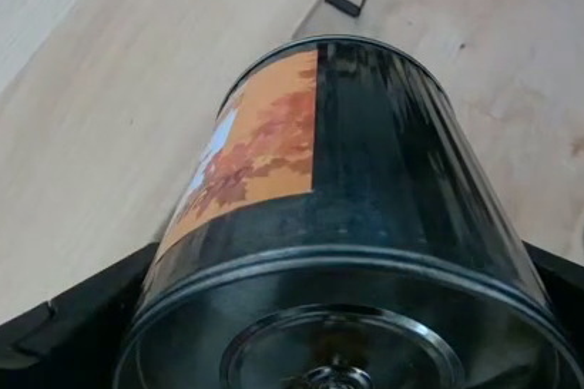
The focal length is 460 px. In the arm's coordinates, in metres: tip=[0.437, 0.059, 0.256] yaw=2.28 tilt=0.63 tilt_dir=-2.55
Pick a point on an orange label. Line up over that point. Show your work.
Orange label: at (267, 140)
Going straight down, the gripper lands at: (325, 256)
Gap right in the picture ≈ -0.016 m
Gap up in the picture ≈ 0.019 m
Picture right, in the arm's axes = (cos(yaw), sin(yaw)) = (cos(2.28), sin(2.28)) = (-0.651, 0.759)
Picture up, in the arm's axes = (-sin(yaw), cos(yaw)) = (-0.759, -0.651)
Move = gap right * picture right + gap up * picture up = -0.016 * (-0.651, 0.759) + 0.019 * (-0.759, -0.651) = (-0.004, -0.025) m
Target = tip + move = (0.437, 0.059) + (-0.004, -0.025) = (0.433, 0.034) m
Distance to move = sqrt((-0.004)^2 + (-0.025)^2) = 0.025 m
Lined up already (within 0.02 m)? 0.025 >= 0.02, so no
